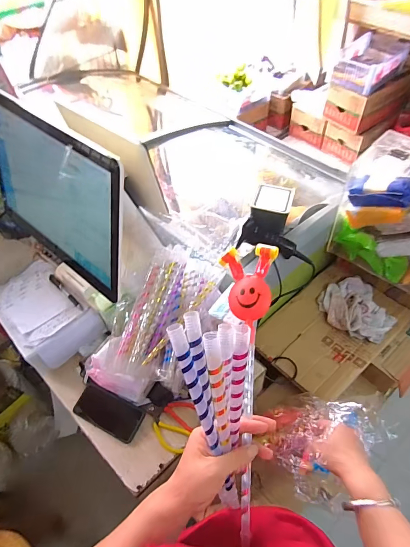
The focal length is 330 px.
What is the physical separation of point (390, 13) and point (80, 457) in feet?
9.291

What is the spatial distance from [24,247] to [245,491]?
771mm

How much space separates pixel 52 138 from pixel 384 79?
240.2cm

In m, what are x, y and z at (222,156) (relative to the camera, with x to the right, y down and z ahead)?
(0.068, -0.416, 1.380)

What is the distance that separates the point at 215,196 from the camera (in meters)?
1.540

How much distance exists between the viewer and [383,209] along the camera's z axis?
0.742 meters

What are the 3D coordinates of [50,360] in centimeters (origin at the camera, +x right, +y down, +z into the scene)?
(-34.1, 20.4, 71.8)

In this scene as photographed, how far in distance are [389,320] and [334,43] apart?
2.199 metres

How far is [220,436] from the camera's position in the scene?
0.341m

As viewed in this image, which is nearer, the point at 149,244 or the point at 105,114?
the point at 149,244

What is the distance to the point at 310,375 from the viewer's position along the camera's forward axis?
77.3 cm

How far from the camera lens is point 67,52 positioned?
1.747 metres

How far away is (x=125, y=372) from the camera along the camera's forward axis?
0.614 m

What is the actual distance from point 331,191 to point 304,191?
0.075 m

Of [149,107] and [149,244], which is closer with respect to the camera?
[149,244]

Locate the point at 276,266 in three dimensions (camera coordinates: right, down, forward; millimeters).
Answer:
(158, -1, 734)

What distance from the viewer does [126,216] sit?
2.123ft

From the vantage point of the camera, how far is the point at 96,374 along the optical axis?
0.664m

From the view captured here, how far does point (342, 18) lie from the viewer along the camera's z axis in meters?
2.311

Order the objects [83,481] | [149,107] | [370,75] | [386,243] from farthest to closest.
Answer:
1. [370,75]
2. [149,107]
3. [83,481]
4. [386,243]

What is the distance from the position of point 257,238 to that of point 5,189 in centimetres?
53.3

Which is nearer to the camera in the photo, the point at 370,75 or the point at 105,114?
the point at 105,114

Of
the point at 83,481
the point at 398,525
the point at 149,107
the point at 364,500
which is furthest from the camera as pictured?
the point at 149,107
